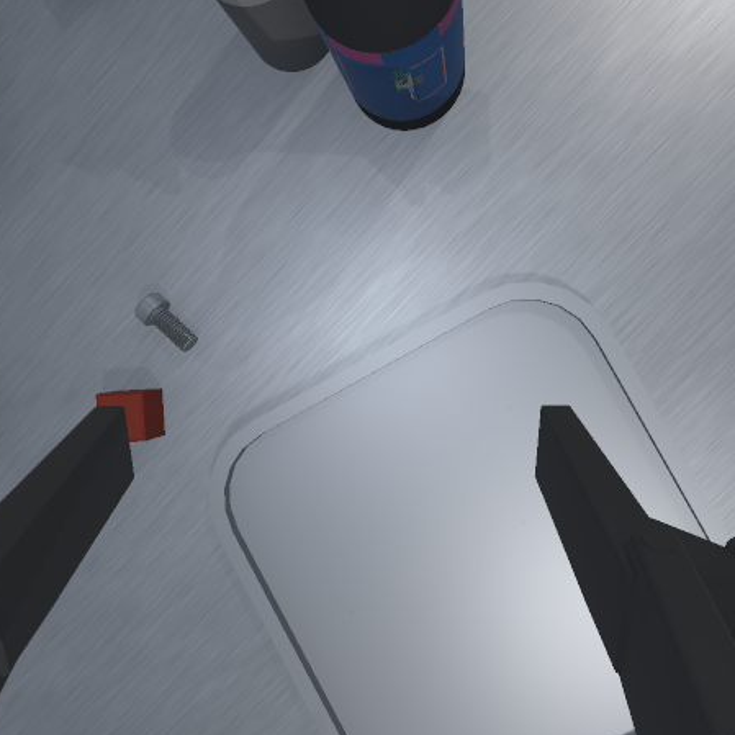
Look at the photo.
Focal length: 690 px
> How far off is the spot at 419,270 from whoever took this picture (centimetres)?
About 31.7 cm.
> Give me the range from the camera to the block at 138,411. [centimetres]
31.7 cm, roughly.
> I'd like the distance from the camera to the bolt at 164,321. [centimetres]
The bolt at 164,321 sits about 32.5 cm away.
> What is the distance between the camera and the spot at 28,133 (centimetres)?
I'd say 34.5 cm.
> Where along the depth axis is the spot at 84,727, counting from the camera (centimetres)?
35.3 cm.
> In this picture, how far from the camera is the spot at 339,262 (centimetres)?
32.3 cm, roughly.
> Roughly how far is the block at 138,411 from the bolt at 164,321 in the actual scene (centimetres)?
roughly 4.3 cm
